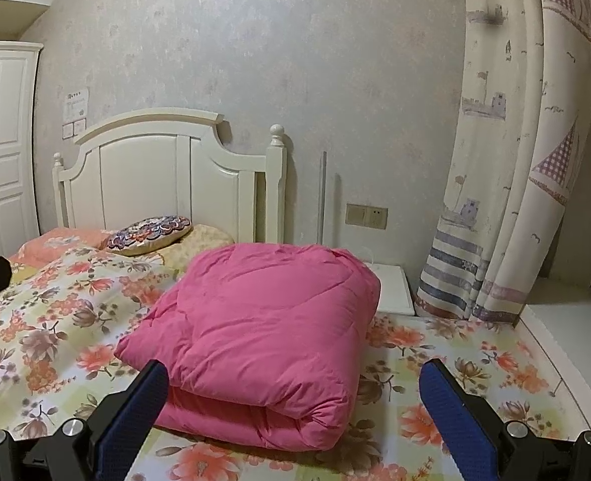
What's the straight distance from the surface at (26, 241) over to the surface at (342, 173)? 84.2 inches
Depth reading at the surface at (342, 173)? 49.7 inches
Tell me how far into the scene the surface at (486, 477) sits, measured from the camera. 2.1 inches
